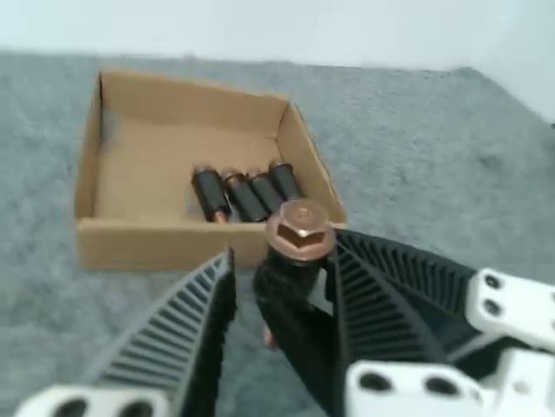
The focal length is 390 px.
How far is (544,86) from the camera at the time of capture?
0.603 metres

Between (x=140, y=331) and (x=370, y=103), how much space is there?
0.451 metres

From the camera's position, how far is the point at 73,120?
323mm

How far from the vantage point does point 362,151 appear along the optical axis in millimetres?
410

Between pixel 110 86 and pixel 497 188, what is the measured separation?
1.291 feet

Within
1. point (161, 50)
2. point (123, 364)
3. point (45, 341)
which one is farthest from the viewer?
point (161, 50)

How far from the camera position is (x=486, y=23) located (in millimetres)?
600

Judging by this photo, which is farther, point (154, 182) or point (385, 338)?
point (154, 182)

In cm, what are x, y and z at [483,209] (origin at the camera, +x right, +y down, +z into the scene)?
(20.6, -0.2, 39.0)

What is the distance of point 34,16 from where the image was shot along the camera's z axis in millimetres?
363

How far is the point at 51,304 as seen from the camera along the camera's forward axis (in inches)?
8.16

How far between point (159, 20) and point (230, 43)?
0.084 metres

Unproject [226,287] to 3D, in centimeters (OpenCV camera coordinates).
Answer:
(-1.5, 2.3, 11.8)

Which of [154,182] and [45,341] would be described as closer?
[45,341]

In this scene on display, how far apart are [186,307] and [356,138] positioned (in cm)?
35.7

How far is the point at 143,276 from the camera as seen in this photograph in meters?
0.237

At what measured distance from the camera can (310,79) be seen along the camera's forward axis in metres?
0.488

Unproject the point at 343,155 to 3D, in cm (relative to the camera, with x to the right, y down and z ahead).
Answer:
(6.9, -5.6, 39.6)

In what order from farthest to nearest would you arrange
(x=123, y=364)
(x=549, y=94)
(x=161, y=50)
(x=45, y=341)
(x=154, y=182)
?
(x=549, y=94) → (x=161, y=50) → (x=154, y=182) → (x=45, y=341) → (x=123, y=364)

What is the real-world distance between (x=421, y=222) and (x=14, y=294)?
309 mm

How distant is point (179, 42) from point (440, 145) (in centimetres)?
31.8

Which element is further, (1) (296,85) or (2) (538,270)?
(1) (296,85)

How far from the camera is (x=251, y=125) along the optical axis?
14.53 inches
